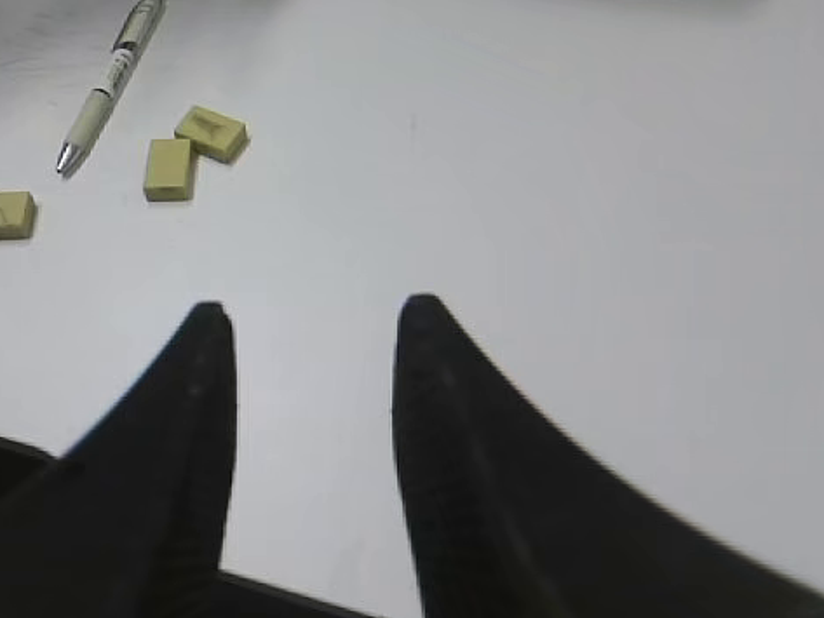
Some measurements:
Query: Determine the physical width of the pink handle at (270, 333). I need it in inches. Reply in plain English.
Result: This photo doesn't show any pink handle.
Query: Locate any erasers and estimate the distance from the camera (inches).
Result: (169, 169), 15.7 inches
